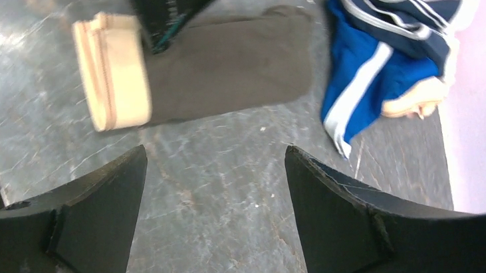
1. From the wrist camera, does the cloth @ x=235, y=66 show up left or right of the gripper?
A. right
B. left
A.
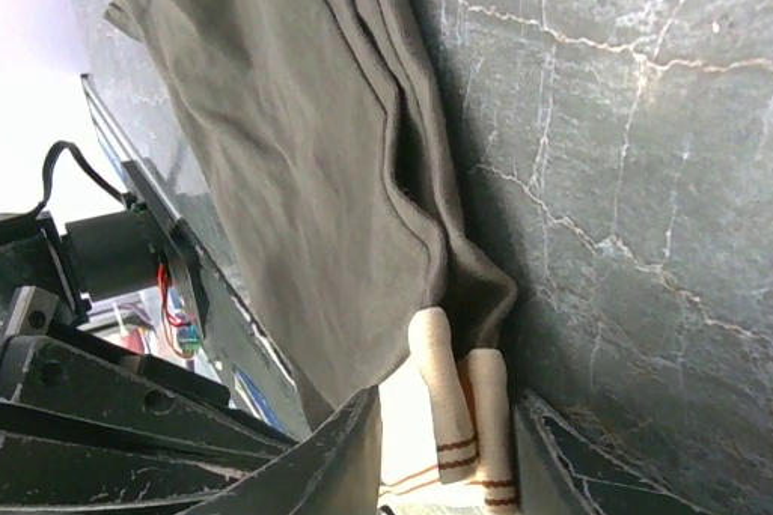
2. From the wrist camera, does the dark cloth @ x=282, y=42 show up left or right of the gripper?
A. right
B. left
B.
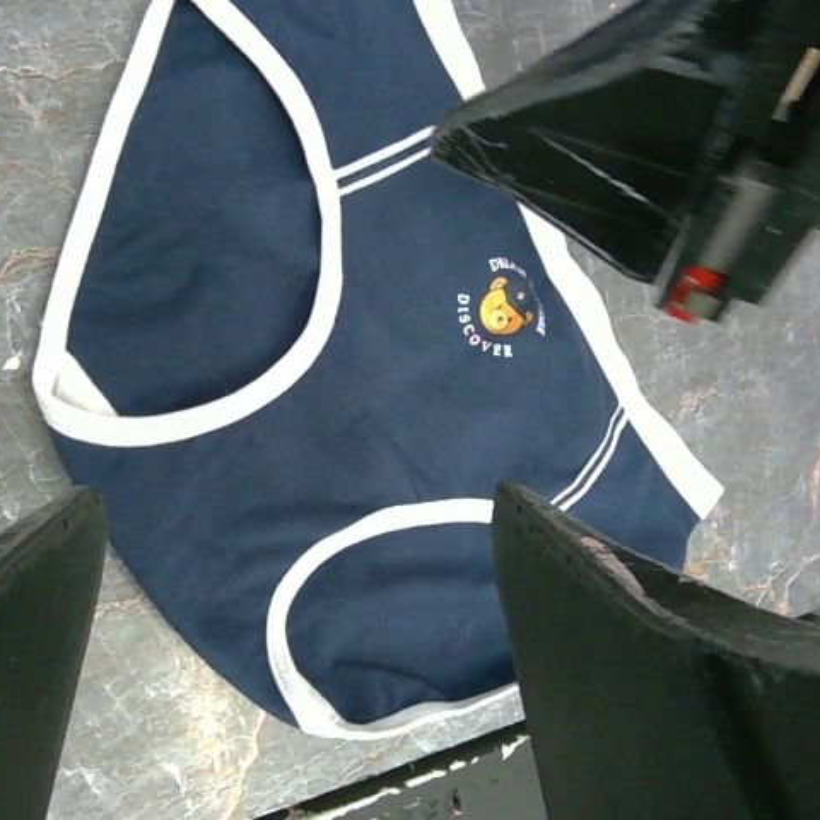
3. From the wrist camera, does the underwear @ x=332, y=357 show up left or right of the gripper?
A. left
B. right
B.
